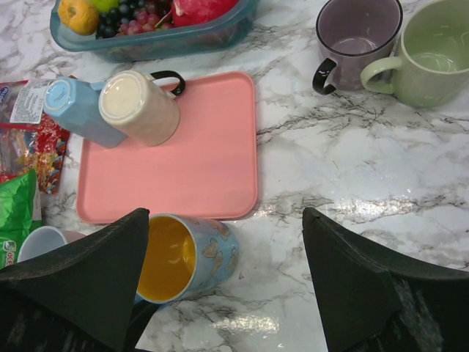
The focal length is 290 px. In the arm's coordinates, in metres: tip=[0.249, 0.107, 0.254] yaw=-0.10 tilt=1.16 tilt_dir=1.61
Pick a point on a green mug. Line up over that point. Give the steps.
Green mug: at (421, 48)
Going straight down, the gripper lands at: (290, 239)
Error right in the picture ≈ 0.178 m
Error up in the picture ≈ 0.224 m
Picture right, in the arm's axes = (cos(yaw), sin(yaw)) = (cos(-0.10), sin(-0.10)) = (0.995, -0.100)
Picture up, in the arm's axes = (-sin(yaw), cos(yaw)) = (0.100, 0.995)
Move = error right · picture right + error up · picture up = 0.178 · (0.995, -0.100) + 0.224 · (0.100, 0.995) = (0.200, 0.205) m
Goal = tip + move = (0.249, 0.107) + (0.200, 0.205) = (0.449, 0.312) m
Distance to move = √(0.200² + 0.205²) = 0.286 m
Lined up already (within 0.02 m)? 0.286 ≥ 0.02, so no
